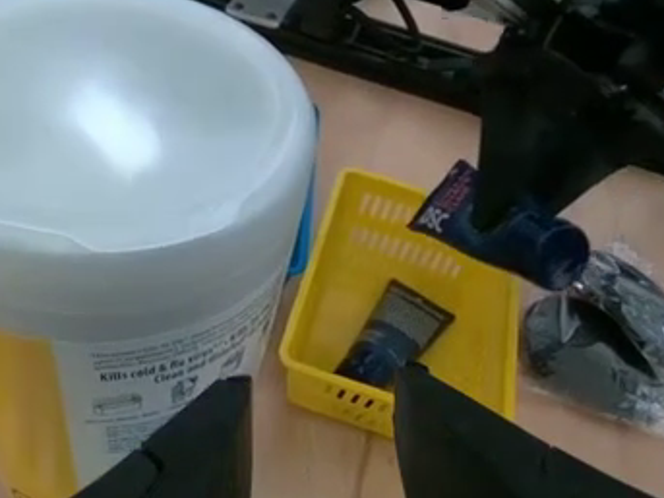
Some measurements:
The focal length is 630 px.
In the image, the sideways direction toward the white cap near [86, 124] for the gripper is left.
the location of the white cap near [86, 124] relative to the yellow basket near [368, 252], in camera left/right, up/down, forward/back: 109 mm left, 17 mm up and 267 mm back
